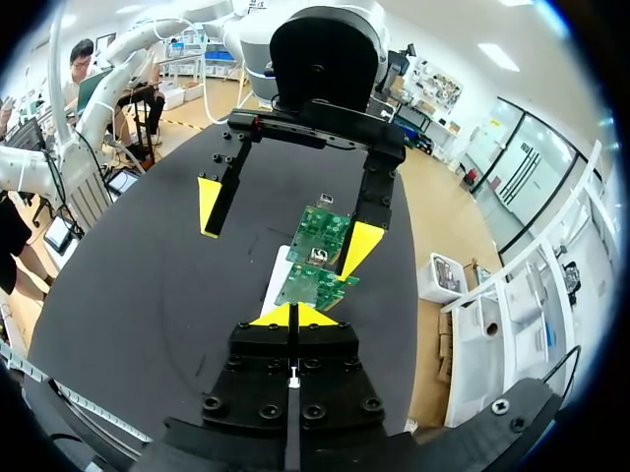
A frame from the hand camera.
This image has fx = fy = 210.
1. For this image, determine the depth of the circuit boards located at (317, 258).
180 millimeters
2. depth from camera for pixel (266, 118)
145 millimeters
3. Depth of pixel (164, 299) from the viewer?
250 millimeters
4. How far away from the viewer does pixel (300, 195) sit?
466 millimeters
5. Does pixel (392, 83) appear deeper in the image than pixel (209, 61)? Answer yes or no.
no
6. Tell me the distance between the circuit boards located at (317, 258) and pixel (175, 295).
231 millimeters
